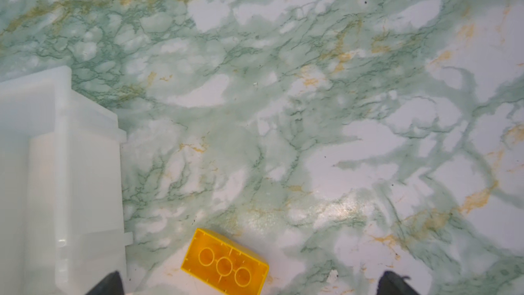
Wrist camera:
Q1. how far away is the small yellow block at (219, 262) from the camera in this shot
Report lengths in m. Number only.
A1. 0.205

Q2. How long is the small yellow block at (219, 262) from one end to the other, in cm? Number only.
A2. 6.3

